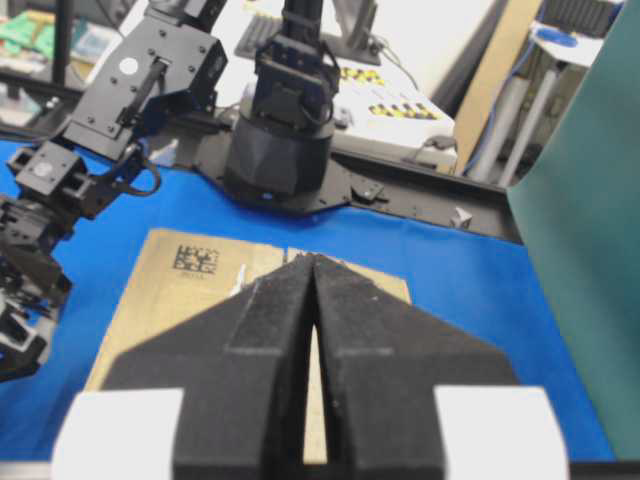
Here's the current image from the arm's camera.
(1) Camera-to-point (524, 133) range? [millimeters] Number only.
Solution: 2791
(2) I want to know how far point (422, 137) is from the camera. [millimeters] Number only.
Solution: 1292
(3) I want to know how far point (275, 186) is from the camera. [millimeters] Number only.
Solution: 789
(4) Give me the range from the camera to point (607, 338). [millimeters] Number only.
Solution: 650
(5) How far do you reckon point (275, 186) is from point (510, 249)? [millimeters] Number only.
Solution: 327
